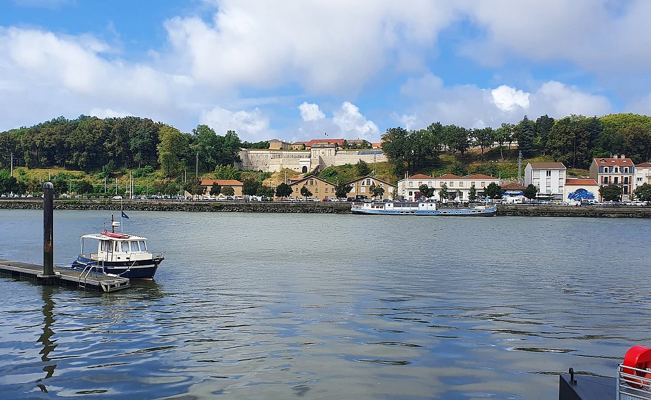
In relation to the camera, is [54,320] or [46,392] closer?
[46,392]

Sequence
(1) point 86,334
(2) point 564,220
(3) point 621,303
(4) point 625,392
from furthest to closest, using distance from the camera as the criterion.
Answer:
(2) point 564,220, (3) point 621,303, (1) point 86,334, (4) point 625,392

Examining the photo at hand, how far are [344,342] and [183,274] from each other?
12.7 meters

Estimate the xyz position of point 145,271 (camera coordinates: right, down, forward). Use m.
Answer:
(-7.29, 2.91, 22.19)

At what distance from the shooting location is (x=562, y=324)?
1547 centimetres

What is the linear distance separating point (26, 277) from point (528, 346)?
63.0ft

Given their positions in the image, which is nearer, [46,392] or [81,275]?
[46,392]

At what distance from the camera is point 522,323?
15508 mm

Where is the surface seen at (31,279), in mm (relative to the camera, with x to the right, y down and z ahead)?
(-11751, 3175, 21922)

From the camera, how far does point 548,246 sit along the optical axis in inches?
1486

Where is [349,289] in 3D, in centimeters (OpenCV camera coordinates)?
(91, 336, 2061)

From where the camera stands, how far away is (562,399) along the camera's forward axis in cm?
889

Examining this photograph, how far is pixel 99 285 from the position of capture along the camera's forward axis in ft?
65.3

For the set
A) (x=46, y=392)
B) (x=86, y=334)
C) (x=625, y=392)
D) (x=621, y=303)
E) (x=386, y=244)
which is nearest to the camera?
(x=625, y=392)

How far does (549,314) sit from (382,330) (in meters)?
5.64

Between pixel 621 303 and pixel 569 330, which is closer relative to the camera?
pixel 569 330

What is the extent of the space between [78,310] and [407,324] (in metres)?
10.1

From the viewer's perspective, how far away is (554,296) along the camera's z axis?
19516mm

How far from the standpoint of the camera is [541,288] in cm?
2105

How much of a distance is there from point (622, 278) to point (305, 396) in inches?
746

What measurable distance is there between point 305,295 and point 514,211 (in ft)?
213

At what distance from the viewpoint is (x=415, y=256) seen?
31.1 m

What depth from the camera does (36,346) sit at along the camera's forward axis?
43.1 ft
